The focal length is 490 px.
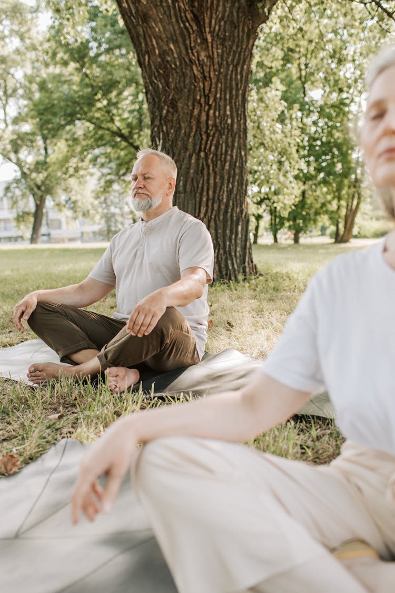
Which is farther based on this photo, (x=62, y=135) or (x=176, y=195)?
(x=62, y=135)

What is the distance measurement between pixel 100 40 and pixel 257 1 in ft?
40.2

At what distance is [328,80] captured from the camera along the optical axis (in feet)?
40.0

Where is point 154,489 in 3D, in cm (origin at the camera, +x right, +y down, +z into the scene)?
(-9, 42, 106)

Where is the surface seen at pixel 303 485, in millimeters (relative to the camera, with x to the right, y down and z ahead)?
(262, 468, 1215)

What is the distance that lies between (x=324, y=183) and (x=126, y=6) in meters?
22.3

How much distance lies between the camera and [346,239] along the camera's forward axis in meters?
28.8

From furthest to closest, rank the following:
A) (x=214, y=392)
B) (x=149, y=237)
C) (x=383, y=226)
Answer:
(x=149, y=237) > (x=214, y=392) > (x=383, y=226)

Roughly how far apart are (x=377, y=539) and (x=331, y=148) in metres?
26.5

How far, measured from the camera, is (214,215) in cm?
667

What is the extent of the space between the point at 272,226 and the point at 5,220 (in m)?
55.1

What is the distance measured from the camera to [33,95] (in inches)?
893

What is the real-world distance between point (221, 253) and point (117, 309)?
3264mm

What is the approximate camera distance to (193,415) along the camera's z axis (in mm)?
1187

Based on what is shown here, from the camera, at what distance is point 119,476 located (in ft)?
3.57

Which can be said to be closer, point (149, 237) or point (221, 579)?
point (221, 579)

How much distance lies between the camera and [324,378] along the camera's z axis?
48.5 inches

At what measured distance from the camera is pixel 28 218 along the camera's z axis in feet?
115

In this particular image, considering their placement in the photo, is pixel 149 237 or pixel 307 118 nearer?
pixel 149 237

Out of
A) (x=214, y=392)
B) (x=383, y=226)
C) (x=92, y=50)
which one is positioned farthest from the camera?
(x=92, y=50)

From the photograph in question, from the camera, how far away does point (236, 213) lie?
6816mm

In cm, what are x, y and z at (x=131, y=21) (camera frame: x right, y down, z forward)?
(-75, -314, 560)

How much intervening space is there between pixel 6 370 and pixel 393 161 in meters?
3.34
